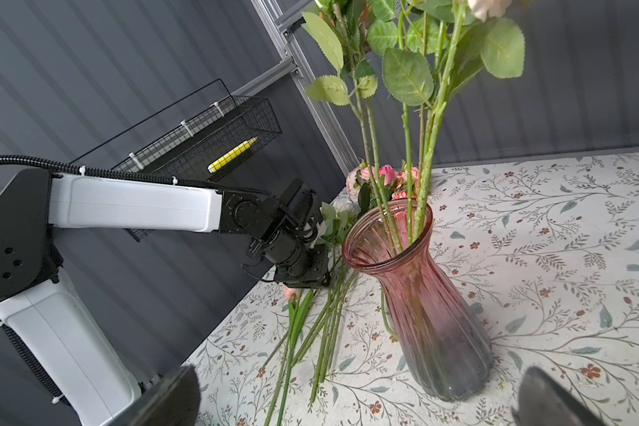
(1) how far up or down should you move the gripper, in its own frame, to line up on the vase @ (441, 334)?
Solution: It's 185 millimetres down.
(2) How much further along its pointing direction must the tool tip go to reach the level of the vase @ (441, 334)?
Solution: 183 millimetres ahead.
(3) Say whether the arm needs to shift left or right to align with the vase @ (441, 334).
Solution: Right, no doubt.
